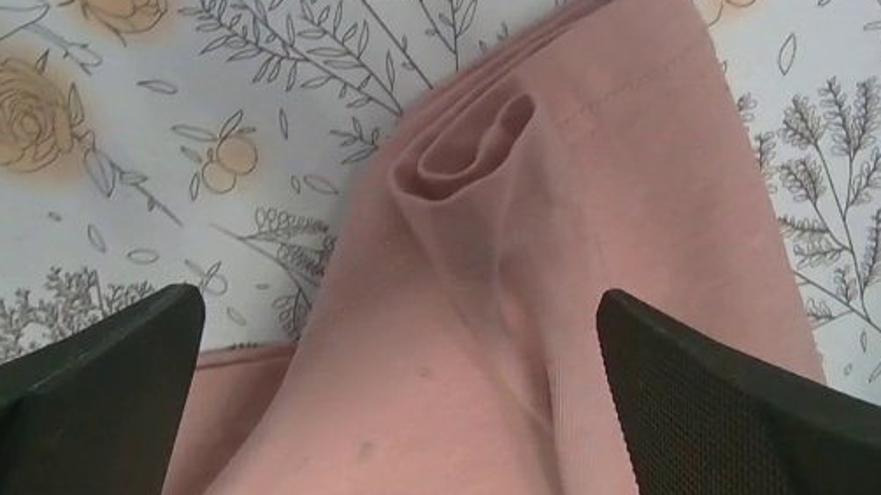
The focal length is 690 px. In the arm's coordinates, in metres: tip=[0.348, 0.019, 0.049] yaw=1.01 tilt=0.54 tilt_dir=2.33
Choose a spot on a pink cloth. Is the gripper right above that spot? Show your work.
Pink cloth: at (427, 480)
Where the gripper would land: (378, 251)
Offset right in the image ~ 0.015 m
Offset up in the image ~ -0.083 m
Image right, in the arm's axes = (cos(yaw), sin(yaw)) = (cos(1.01), sin(1.01)) = (0.532, 0.847)
Image up, in the arm's axes = (-sin(yaw), cos(yaw)) = (-0.847, 0.532)
Move = offset right * image right + offset up * image up = 0.015 * (0.532, 0.847) + (-0.083) * (-0.847, 0.532) = (0.078, -0.031) m
Goal = tip + move = (0.348, 0.019) + (0.078, -0.031) = (0.426, -0.012) m
Distance to move = sqrt(0.078**2 + (-0.031)**2) = 0.084 m
Lined up (within 0.02 m)? 0.084 >= 0.02, so no
